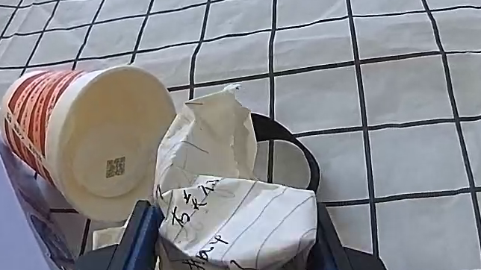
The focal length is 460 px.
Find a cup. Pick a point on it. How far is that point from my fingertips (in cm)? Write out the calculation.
Where the fingertips would meet: at (234, 225), depth ≈ 12.9 cm
Cup: at (87, 129), depth ≈ 18.2 cm
Forward = object depth - fingertip depth = 18.2 - 12.9 = 5.3 cm
Right of the fingertips ≈ -6.0 cm
Down from the fingertips ≈ -2.4 cm
Total distance = √(forward² + right² + down²) = √(5.3² + (-6.0)² + (-2.4)²) = 8.4 cm
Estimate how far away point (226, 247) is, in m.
0.096
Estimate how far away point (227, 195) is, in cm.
11.0
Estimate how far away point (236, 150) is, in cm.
13.1
